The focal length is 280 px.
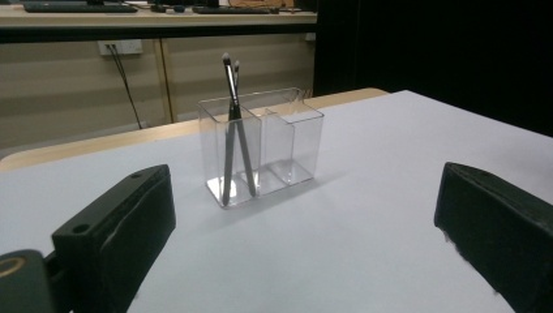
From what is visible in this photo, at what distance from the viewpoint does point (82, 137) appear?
132.1cm

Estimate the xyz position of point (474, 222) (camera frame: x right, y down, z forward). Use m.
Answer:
(0.055, 0.018, 0.078)

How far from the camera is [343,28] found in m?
1.422

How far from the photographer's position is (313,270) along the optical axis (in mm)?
242

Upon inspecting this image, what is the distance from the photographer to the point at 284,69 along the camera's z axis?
1858 millimetres

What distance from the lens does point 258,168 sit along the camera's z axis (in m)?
0.298

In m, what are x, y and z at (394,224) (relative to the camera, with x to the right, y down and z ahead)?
(0.123, 0.072, 0.295)

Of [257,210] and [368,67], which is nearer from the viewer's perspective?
[257,210]

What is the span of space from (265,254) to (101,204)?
205 millimetres

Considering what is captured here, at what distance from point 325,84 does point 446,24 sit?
2.039ft

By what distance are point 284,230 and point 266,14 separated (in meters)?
1.596

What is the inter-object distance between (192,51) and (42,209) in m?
1.328

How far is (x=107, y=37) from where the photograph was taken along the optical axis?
90.2 cm

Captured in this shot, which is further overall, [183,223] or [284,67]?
[284,67]

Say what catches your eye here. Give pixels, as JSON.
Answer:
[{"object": "clear plastic organizer", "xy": [261, 148]}]

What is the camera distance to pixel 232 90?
12.01 inches

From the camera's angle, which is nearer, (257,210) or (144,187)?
(144,187)

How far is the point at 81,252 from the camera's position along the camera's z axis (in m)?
0.056
